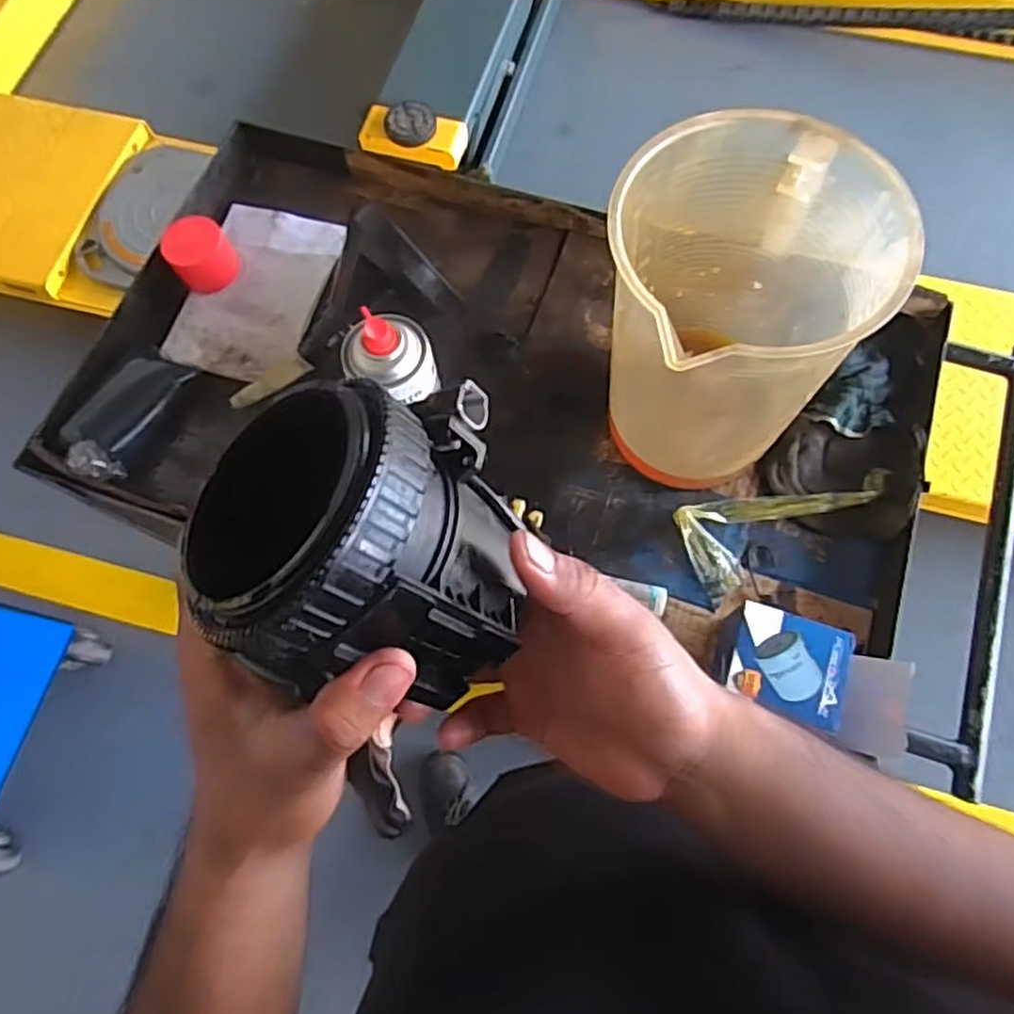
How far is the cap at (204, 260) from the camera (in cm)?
77.2
